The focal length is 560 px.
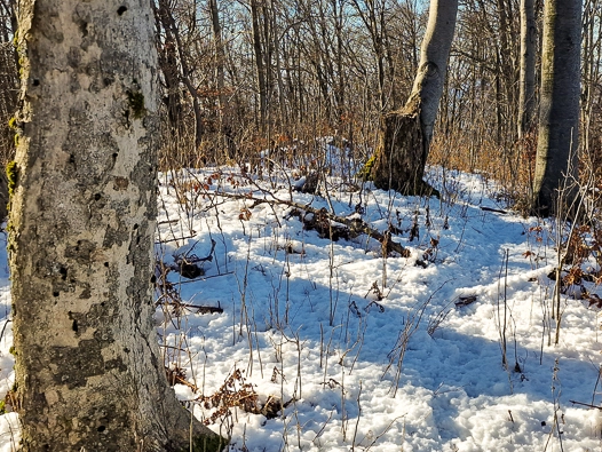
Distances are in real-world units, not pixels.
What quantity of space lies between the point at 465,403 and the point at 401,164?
379cm

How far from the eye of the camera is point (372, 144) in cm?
781

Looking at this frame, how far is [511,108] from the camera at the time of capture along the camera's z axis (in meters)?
14.9

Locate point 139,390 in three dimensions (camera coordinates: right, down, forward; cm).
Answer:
(-55, 58, 207)

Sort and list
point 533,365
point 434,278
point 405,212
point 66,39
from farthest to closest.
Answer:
1. point 405,212
2. point 434,278
3. point 533,365
4. point 66,39

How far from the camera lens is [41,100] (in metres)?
1.82

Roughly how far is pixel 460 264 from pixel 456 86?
14787mm

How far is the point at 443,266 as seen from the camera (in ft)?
15.0

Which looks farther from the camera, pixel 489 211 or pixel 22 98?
pixel 489 211

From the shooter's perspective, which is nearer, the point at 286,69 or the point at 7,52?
the point at 7,52

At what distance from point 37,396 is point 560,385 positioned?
252 centimetres

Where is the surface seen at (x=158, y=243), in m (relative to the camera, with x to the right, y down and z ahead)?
(-1.03, 0.14, 4.45)

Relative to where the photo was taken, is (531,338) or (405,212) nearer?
(531,338)

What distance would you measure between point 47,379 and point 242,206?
344 centimetres

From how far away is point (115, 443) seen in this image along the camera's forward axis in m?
2.04

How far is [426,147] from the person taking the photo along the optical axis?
20.7 feet

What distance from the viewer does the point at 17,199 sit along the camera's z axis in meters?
1.92

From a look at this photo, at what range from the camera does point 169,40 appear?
7.01m

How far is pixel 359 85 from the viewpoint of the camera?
467 inches

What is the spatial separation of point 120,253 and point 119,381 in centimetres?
44

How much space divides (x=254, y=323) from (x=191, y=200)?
7.56ft

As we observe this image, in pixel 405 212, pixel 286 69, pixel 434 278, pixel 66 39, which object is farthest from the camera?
pixel 286 69

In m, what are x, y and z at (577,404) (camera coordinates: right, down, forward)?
(1.47, 0.95, 2.74)
